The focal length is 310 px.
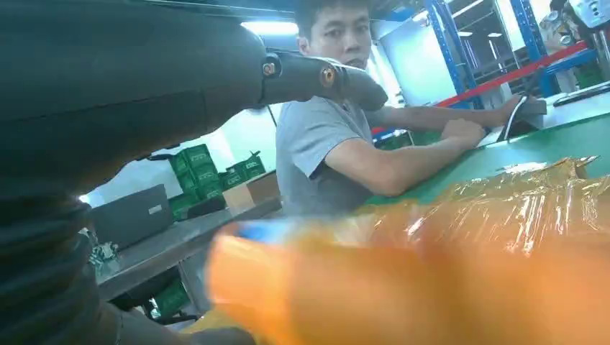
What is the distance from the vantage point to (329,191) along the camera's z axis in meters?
0.629
